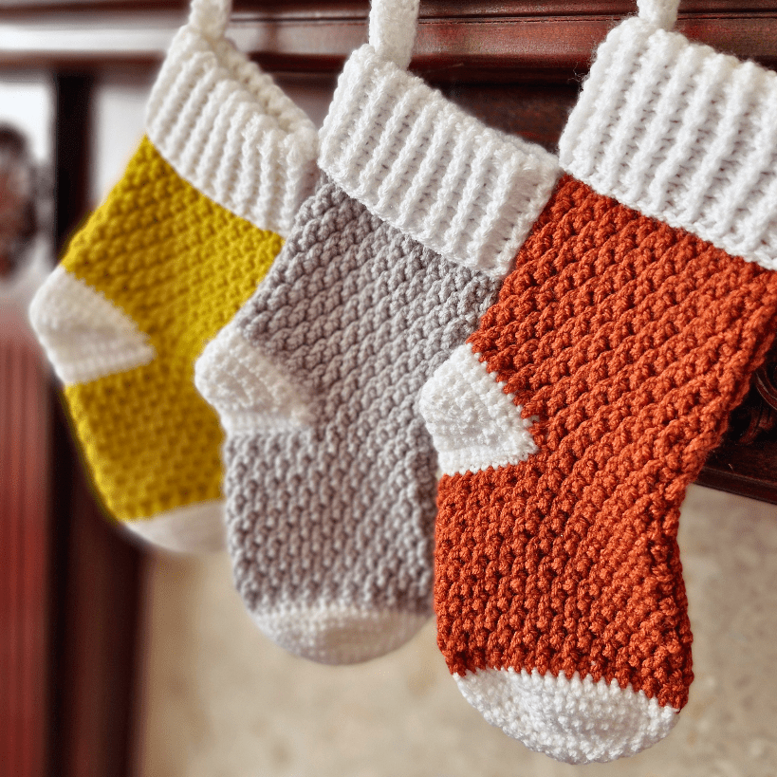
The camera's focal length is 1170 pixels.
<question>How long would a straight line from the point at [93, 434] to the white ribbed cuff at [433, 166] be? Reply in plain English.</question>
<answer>My estimate is 13 in.</answer>
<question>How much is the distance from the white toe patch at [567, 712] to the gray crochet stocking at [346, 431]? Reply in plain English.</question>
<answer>Roughly 9 in.</answer>
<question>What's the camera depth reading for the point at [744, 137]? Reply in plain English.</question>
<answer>Approximately 23 in.</answer>
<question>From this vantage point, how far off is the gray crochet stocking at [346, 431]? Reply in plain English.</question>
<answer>29 in, roughly.</answer>
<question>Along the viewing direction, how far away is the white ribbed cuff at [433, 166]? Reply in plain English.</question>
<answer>Roughly 26 in from the viewpoint.</answer>
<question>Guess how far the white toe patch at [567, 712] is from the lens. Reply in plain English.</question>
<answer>25 in, roughly.</answer>
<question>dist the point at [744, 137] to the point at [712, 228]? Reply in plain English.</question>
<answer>I get 2 in.</answer>
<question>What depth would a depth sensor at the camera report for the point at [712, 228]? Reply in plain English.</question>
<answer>Its depth is about 23 in.</answer>
